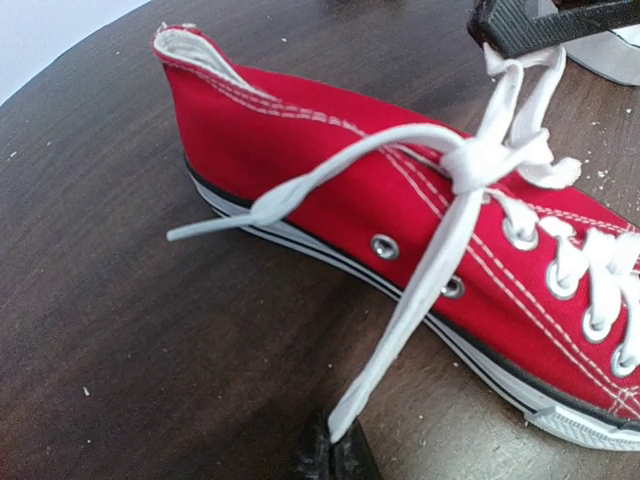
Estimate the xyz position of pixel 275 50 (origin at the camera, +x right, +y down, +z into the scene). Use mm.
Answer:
(-38, -142, 209)

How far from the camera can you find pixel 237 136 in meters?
0.092

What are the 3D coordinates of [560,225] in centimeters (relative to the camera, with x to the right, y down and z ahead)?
(7.0, -0.7, 8.5)

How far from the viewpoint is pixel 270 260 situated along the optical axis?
5.24 inches

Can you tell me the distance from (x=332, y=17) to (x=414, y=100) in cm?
12.9

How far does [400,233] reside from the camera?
79mm

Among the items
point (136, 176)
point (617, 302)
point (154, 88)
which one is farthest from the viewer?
point (154, 88)

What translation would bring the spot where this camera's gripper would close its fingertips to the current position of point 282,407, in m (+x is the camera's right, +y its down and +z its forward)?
(-0.017, 0.001, 0.014)

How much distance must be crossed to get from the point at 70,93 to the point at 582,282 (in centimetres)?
37.1

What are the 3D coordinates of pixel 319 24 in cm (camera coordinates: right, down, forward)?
(-0.7, -17.8, 22.6)

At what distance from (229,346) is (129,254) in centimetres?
6.9

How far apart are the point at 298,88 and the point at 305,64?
0.112 m

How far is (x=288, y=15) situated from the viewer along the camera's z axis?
0.239 m

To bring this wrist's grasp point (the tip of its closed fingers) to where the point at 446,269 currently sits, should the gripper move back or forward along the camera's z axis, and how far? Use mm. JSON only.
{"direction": "back", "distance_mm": 22}

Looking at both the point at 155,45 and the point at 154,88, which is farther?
the point at 154,88

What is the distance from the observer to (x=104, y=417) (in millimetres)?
105

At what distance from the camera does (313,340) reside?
118 millimetres

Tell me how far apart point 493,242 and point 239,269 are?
0.097 metres

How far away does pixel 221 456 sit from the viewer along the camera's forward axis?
99 millimetres

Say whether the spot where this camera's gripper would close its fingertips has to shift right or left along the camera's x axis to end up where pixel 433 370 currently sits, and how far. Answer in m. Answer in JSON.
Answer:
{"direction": "right", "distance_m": 0.036}

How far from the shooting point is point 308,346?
0.117m

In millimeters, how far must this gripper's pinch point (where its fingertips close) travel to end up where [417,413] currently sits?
31

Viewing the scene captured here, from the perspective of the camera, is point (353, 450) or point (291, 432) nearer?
point (353, 450)

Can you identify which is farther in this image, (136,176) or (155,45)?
(136,176)

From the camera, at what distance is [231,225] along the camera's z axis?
0.430 ft

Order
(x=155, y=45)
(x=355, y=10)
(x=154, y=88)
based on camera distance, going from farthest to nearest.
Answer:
(x=355, y=10) → (x=154, y=88) → (x=155, y=45)
